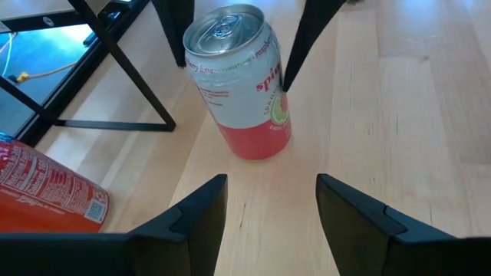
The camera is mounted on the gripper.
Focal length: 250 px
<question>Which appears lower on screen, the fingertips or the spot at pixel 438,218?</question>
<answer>The spot at pixel 438,218 is lower in the picture.</answer>
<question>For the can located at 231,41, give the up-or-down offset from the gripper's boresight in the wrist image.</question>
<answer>Nudge it 60 mm up.</answer>
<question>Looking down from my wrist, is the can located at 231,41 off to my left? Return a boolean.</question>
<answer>True</answer>
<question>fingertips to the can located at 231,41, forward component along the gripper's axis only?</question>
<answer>Estimated 63 mm.</answer>
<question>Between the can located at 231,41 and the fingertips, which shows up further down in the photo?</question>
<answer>The fingertips are further down in the photo.</answer>
